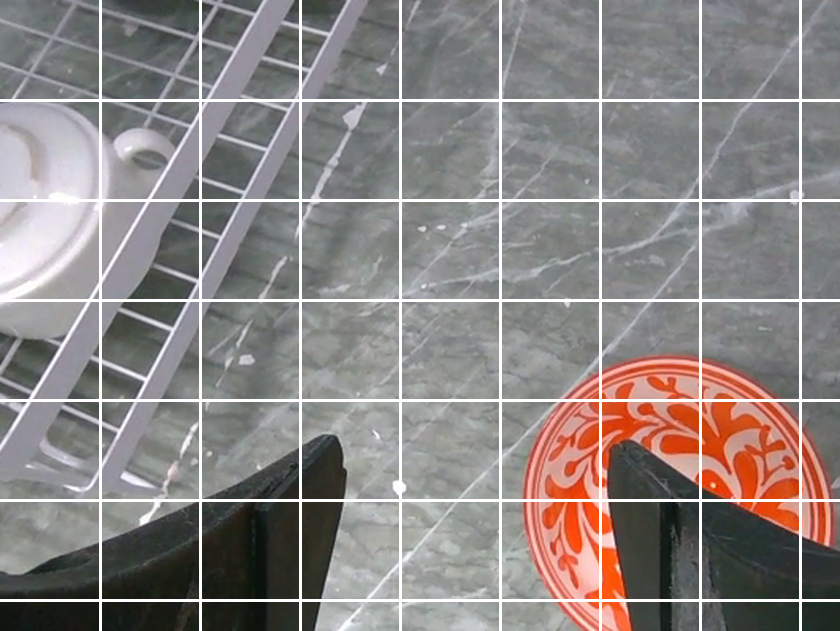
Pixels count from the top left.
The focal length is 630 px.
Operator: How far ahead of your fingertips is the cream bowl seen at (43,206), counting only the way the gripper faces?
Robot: 141 mm
